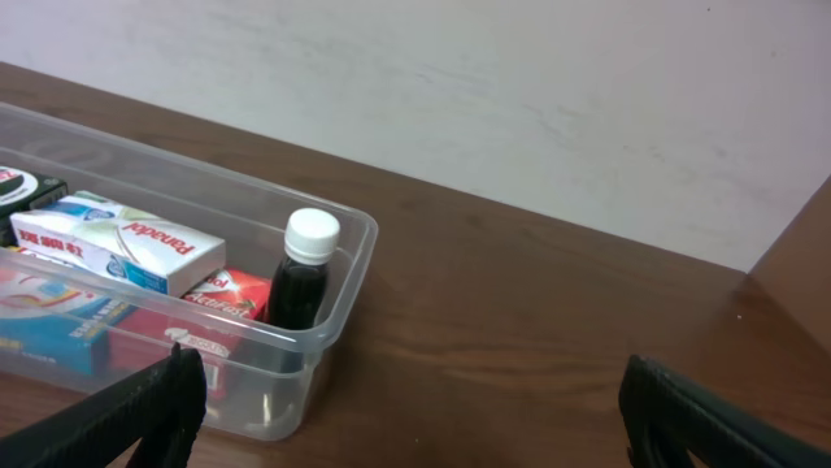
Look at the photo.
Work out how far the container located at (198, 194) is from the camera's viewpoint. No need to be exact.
30 cm
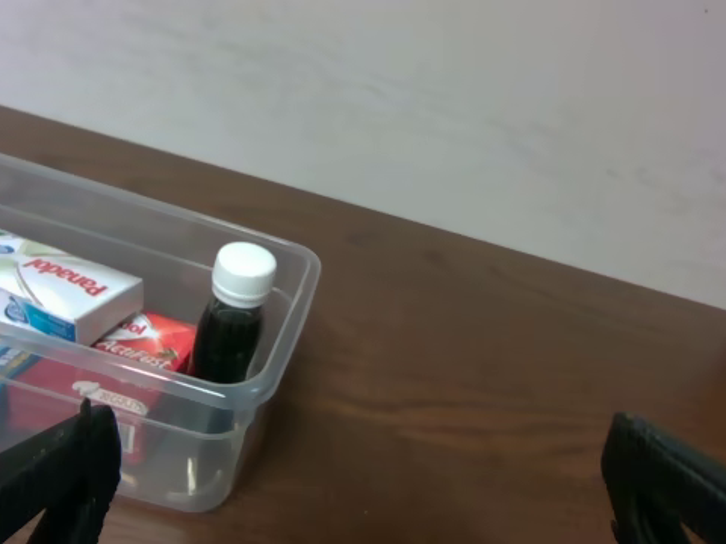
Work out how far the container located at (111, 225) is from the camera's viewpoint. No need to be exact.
30 cm
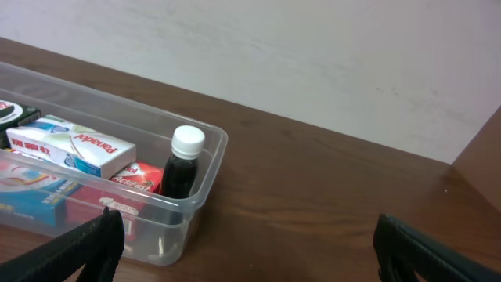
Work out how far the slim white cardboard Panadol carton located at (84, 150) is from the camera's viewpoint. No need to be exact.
25 cm
